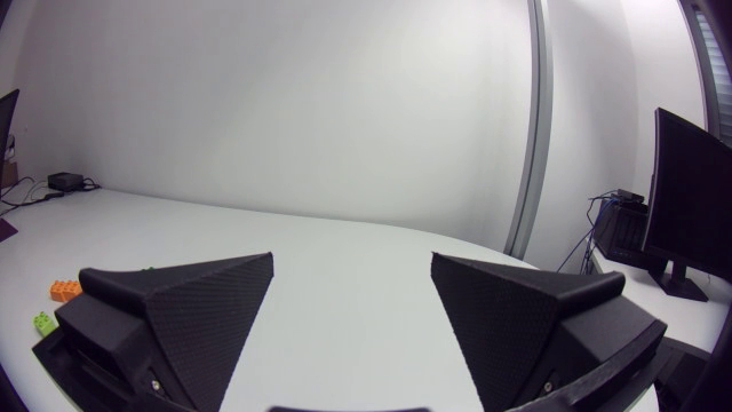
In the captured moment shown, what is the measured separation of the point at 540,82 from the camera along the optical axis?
52.8cm

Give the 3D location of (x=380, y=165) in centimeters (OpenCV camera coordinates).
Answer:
(7.3, -8.3, 78.7)

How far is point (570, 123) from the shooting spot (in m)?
0.77

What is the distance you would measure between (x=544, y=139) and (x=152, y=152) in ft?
4.00

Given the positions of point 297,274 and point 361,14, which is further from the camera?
point 361,14

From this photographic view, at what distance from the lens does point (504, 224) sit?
0.88 meters

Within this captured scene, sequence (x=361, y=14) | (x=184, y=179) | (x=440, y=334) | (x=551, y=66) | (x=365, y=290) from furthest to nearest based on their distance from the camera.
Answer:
(x=184, y=179), (x=361, y=14), (x=551, y=66), (x=365, y=290), (x=440, y=334)

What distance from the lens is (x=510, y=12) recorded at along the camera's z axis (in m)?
0.68

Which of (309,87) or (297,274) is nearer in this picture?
(297,274)

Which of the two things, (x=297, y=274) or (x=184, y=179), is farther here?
(x=184, y=179)

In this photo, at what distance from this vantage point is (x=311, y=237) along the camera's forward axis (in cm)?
63.3

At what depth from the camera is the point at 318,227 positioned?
2.317 feet

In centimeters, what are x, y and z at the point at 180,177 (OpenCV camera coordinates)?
(-59.5, -5.0, 73.5)

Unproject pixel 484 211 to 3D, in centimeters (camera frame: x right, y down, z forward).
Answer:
(46.1, 6.6, 85.7)

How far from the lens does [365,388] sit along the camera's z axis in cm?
22.0

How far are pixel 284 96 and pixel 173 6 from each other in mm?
606

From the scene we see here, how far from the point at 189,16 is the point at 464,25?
94.5 centimetres

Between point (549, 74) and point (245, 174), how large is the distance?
936 millimetres

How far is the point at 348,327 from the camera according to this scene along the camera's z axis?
32.3cm

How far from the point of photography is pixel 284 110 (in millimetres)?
722

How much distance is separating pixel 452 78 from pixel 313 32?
0.46m

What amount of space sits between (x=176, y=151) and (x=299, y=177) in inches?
17.37

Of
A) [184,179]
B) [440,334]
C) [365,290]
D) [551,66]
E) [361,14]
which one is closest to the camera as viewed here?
[440,334]
